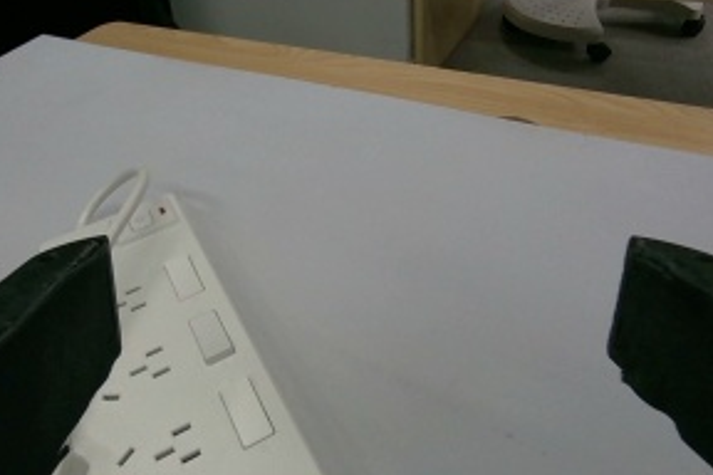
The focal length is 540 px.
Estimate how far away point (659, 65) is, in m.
1.574
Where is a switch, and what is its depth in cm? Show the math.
Position in the image: (243, 404)
Endpoints: (232, 382), (259, 441)
Apparent size = sqrt((259 - 232)^2 + (441 - 382)^2) = 65 px
Actual size: about 2.8 cm
Distance = focal length * actual size / apparent size = 540 * 2.8 / 65 = 23.3 cm
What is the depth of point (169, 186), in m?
0.384
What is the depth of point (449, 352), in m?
0.257
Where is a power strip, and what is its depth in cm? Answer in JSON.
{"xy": [189, 439], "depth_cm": 21.4}
